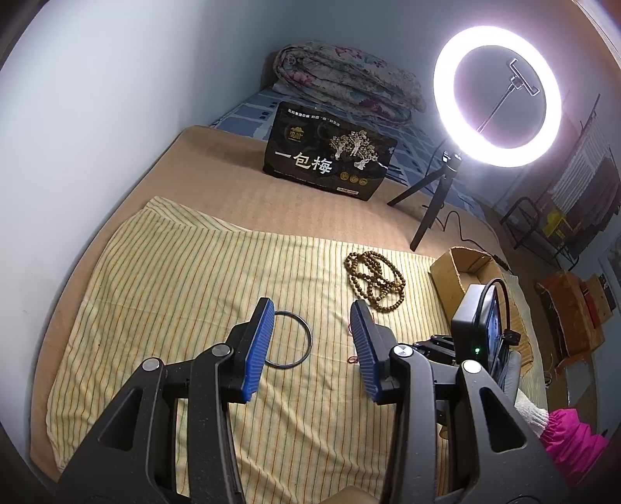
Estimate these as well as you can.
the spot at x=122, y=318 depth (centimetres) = 20
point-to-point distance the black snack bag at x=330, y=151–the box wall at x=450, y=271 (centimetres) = 30
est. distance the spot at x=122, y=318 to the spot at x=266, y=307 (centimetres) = 22
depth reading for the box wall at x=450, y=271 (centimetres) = 34
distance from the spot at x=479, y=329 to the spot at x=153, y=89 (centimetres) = 53
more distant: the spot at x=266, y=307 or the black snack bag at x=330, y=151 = black snack bag at x=330, y=151
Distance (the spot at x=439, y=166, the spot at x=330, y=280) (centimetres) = 92
